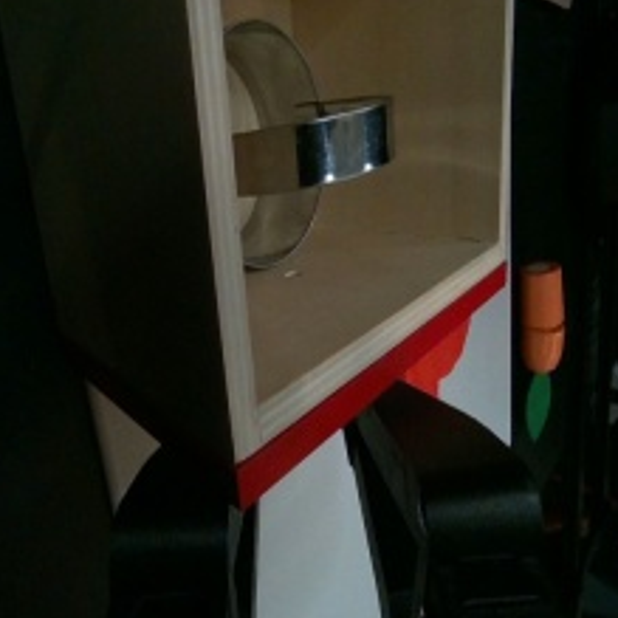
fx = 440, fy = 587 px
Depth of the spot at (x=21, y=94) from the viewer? Approx. 9.6 centimeters.
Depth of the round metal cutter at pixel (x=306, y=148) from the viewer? Approx. 10.2 centimeters.
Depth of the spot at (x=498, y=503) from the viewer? Approx. 7.3 centimeters.
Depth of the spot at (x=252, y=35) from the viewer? Approx. 11.5 centimeters.
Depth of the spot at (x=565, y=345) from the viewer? Approx. 42.8 centimeters.
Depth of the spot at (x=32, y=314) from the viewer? Approx. 11.0 centimeters.
